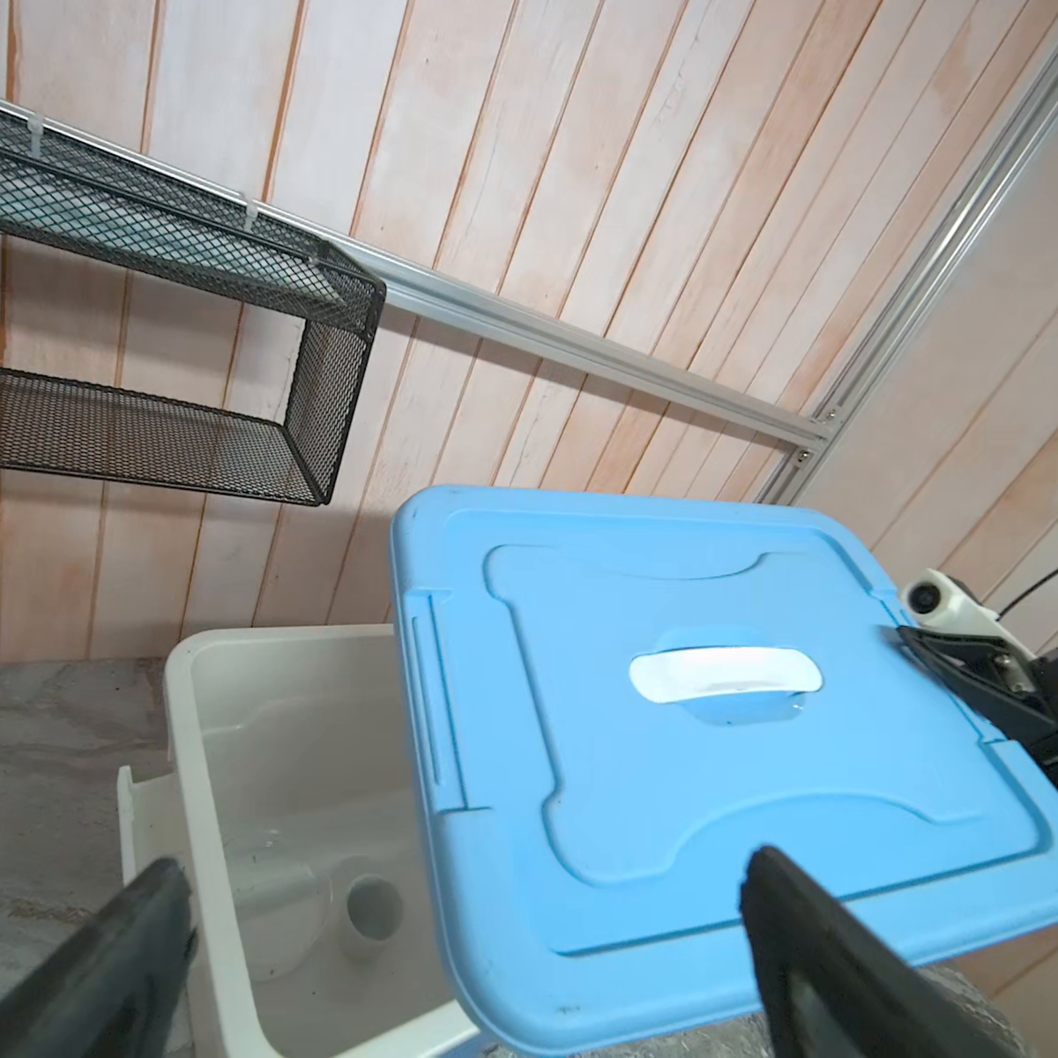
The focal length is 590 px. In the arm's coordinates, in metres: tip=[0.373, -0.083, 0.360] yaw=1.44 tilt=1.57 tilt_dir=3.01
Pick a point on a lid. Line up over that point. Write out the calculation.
Lid: at (672, 703)
Spot straight below the gripper: below the picture
Offset right in the picture ≈ 0.129 m
Offset up in the picture ≈ 0.158 m
Picture right, in the arm's axes = (cos(yaw), sin(yaw)) = (cos(1.44), sin(1.44)) = (0.130, 0.991)
Picture up, in the arm's axes = (-sin(yaw), cos(yaw)) = (-0.991, 0.130)
Move = offset right × picture right + offset up × picture up = 0.129 × (0.130, 0.991) + 0.158 × (-0.991, 0.130) = (-0.140, 0.148) m
Target = tip + move = (0.373, -0.083) + (-0.140, 0.148) = (0.233, 0.065) m
Length of the move = √((-0.140)² + 0.148²) = 0.204 m
Already lined up (within 0.02 m)? 0.204 ≥ 0.02, so no
